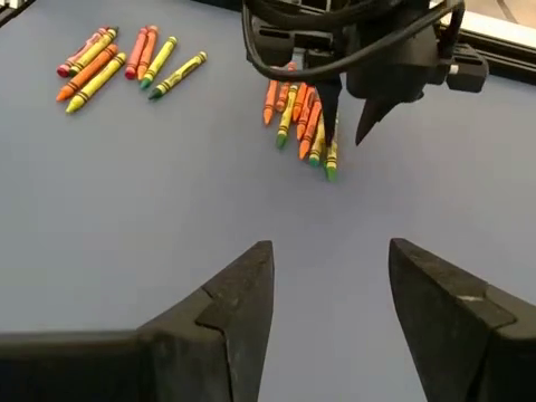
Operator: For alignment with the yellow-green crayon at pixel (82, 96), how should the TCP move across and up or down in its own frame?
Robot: Move 19.6 cm left and 2.9 cm up.
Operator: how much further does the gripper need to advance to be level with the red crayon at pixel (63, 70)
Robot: It's 24.9 cm.
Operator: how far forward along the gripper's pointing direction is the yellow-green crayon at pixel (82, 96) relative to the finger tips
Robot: Looks like 22.7 cm.
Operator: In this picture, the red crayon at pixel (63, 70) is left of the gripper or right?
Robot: Easy: left.
